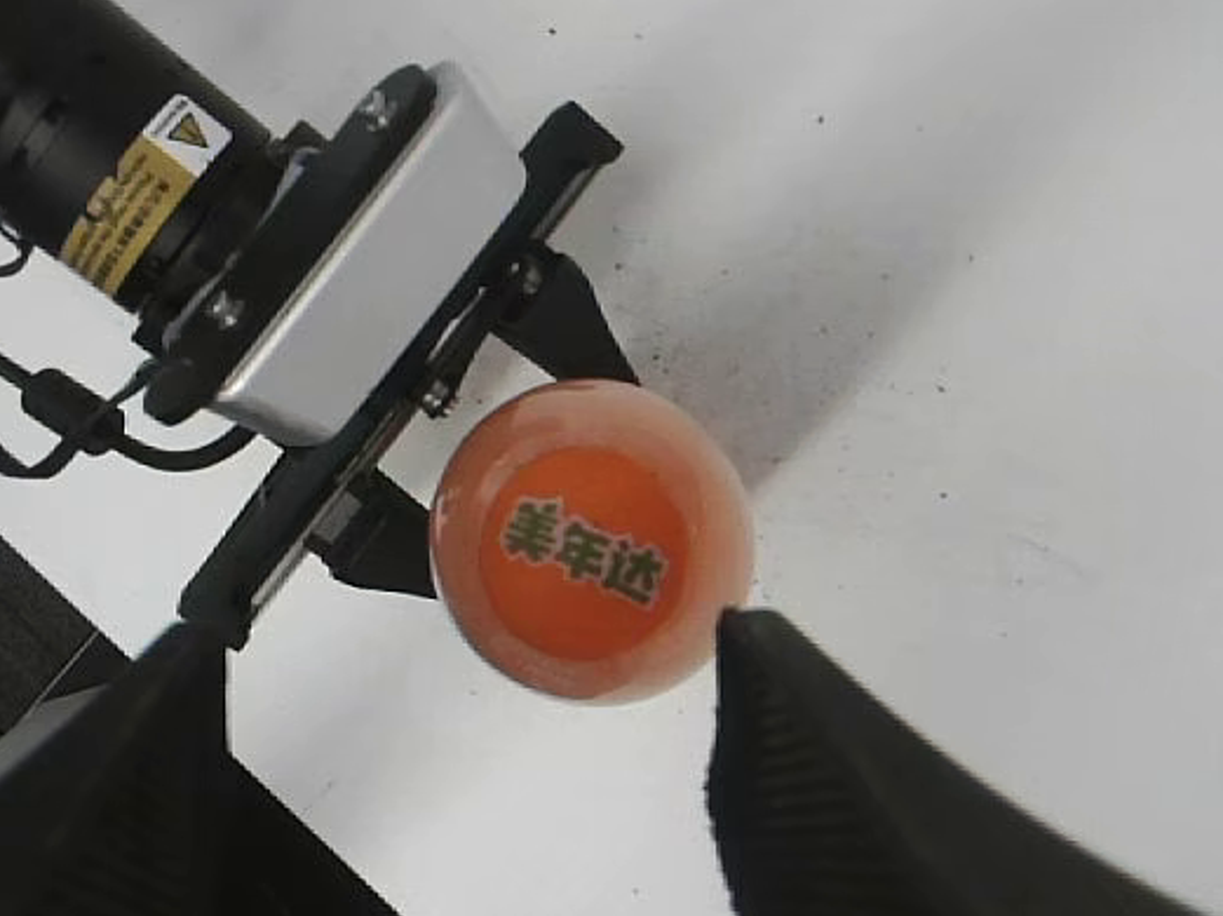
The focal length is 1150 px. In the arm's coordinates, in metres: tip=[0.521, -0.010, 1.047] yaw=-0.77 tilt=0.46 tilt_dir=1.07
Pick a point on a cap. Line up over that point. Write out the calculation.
Cap: pixel (597, 539)
Spot straight below the gripper: (503, 655)
Gap right in the picture ≈ 0.012 m
Gap up in the picture ≈ 0.016 m
Picture right, in the arm's axes = (cos(yaw), sin(yaw)) = (cos(-0.77), sin(-0.77)) = (0.718, -0.696)
Picture up, in the arm's axes = (-sin(yaw), cos(yaw)) = (0.696, 0.718)
Move = gap right × picture right + gap up × picture up = 0.012 × (0.718, -0.696) + 0.016 × (0.696, 0.718) = (0.020, 0.003) m
Target = tip + move = (0.521, -0.010) + (0.020, 0.003) = (0.541, -0.007) m
Distance to move = √(0.020² + 0.003²) = 0.02022 m
Lined up already (within 0.02 m)? 0.02022 ≥ 0.02, so no
